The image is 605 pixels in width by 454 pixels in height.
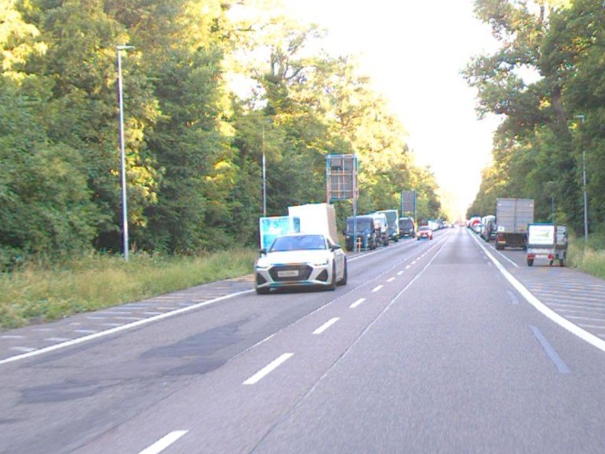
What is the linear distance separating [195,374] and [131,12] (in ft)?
167

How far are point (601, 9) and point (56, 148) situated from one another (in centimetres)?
3408

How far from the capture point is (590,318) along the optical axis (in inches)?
838

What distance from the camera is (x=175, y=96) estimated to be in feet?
208

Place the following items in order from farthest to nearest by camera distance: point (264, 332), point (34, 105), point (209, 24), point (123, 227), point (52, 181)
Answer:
1. point (209, 24)
2. point (123, 227)
3. point (34, 105)
4. point (52, 181)
5. point (264, 332)

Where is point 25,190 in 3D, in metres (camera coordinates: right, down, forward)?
(-8.66, -1.10, 41.77)

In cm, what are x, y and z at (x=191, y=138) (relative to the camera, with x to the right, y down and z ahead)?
(-510, -395, 6087)

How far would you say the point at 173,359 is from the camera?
1575 centimetres

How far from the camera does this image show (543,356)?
1477 centimetres

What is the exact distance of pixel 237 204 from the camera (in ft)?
228

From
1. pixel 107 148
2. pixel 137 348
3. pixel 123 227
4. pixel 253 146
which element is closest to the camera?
pixel 137 348

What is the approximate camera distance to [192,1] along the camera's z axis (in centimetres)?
6623

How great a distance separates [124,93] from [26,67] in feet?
13.5

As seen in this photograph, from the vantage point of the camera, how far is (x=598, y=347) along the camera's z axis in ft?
52.4

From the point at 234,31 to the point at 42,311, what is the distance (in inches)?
2009

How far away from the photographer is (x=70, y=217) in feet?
138

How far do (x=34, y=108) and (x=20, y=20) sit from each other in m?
7.13

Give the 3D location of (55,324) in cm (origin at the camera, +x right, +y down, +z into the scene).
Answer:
(-465, 178, 2509)

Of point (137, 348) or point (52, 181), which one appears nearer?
point (137, 348)

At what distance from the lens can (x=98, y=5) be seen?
5884 centimetres

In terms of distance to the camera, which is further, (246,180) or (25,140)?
(246,180)

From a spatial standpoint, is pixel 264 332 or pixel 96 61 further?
pixel 96 61

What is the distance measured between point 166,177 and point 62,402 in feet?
160
